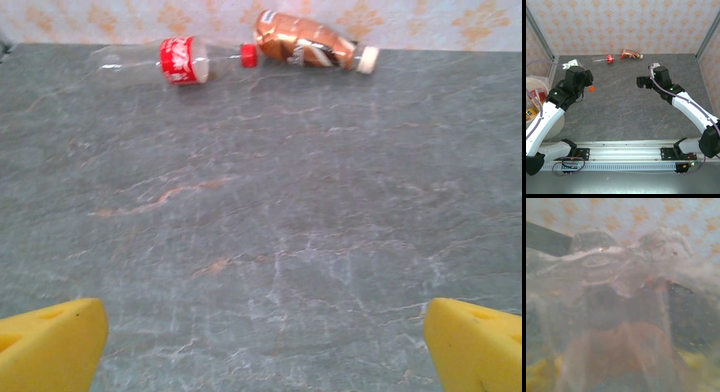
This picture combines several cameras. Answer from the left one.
**Question:** For a straight-on approach to the red label at column 175, row 61, what lateral and vertical repositioning does the gripper need first in cm?
**Answer:** 11.9 cm left and 4.5 cm up

**Question:** For a straight-on approach to the crushed brown bottle at column 310, row 42, what lateral and vertical repositioning does the gripper need first in cm?
**Answer:** 5.8 cm right and 6.9 cm up

**Question:** How far in the gripper's pointing direction does the red label at column 175, row 61 lie beyond the fingertips in cm?
**Answer:** roughly 39.0 cm

